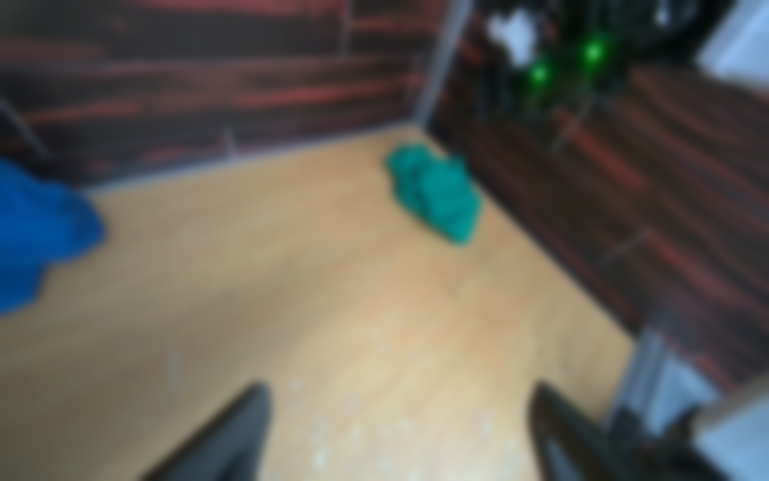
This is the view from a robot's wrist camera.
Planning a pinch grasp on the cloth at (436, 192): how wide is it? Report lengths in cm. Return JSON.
{"answer_cm": 23.3}
